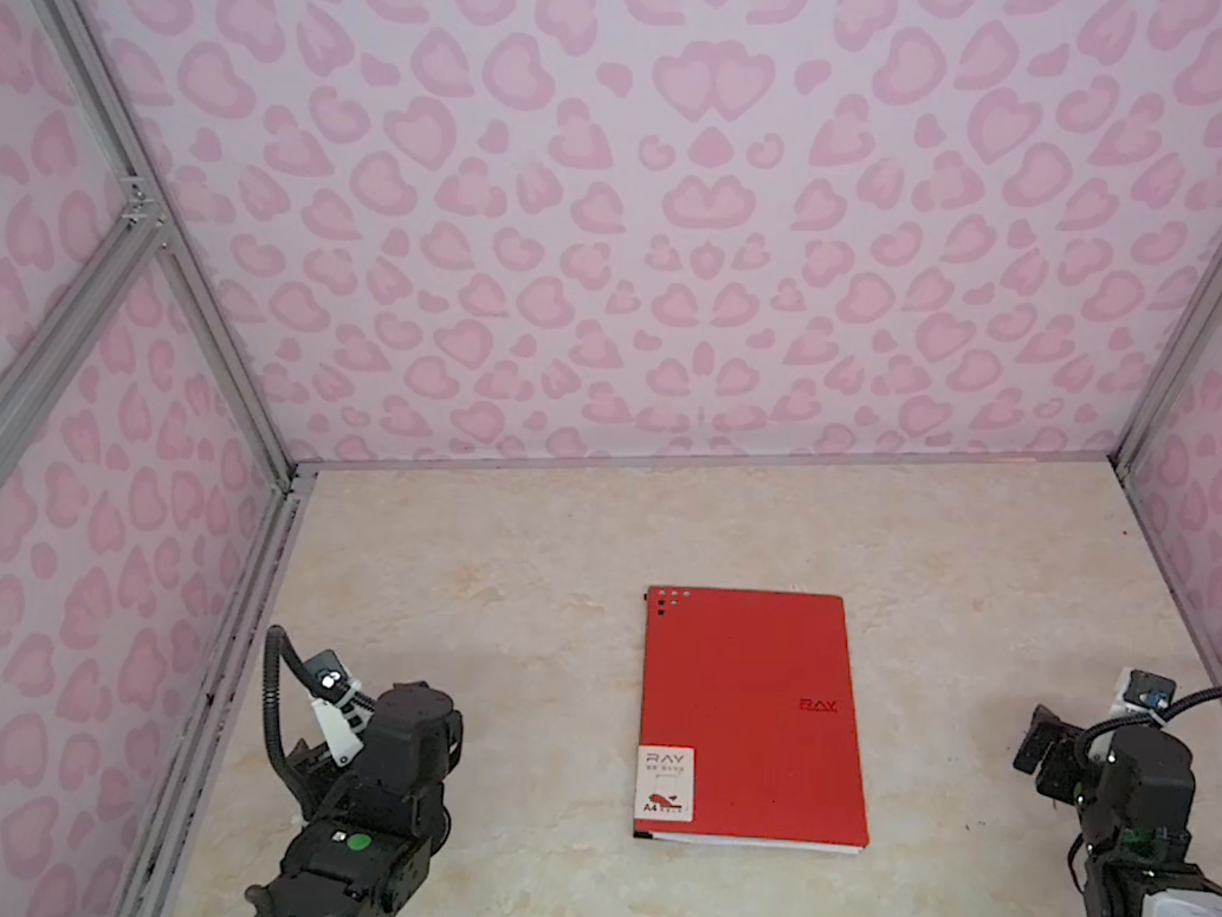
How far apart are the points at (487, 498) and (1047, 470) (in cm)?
77.2
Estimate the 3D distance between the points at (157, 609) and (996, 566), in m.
1.005
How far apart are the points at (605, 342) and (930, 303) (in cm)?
40.2
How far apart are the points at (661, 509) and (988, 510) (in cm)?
43.8
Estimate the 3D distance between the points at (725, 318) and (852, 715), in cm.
49.9
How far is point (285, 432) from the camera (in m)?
1.228
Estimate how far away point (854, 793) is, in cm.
92.8
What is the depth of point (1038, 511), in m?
1.184
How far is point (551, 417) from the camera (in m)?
1.213
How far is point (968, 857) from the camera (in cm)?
89.1
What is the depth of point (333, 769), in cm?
73.3
